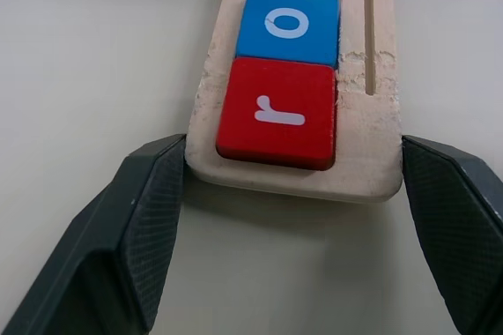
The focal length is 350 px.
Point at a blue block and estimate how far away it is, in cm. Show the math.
Location: (287, 24)
Edges: (241, 20), (337, 30)
Span in pixels = sqrt((337 - 241)^2 + (30 - 20)^2) = 97 px
Real span ≈ 3.0 cm
Distance from the camera = focal length * real span / span in pixels = 350 * 3.0 / 97 = 10.8 cm
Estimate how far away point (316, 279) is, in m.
0.092
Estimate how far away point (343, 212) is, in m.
0.103
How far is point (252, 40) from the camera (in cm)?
10.3
